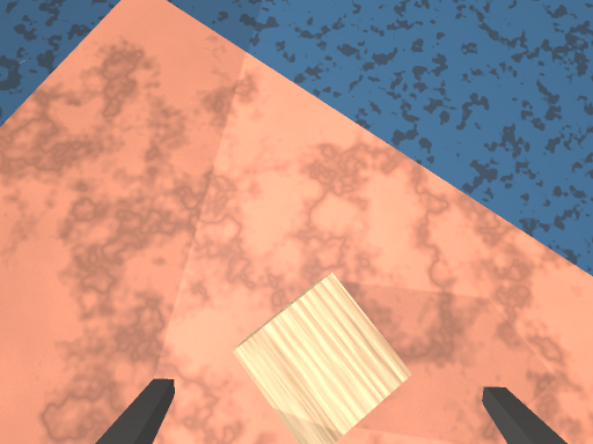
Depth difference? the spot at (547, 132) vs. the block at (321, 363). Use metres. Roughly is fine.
0.07 m
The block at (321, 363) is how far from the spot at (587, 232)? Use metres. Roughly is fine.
0.16 m
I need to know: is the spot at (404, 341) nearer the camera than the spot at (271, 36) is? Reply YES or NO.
YES
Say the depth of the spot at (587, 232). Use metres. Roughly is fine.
0.19 m
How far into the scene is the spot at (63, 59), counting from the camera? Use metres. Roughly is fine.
0.20 m
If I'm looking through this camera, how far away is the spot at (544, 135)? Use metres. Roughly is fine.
0.20 m
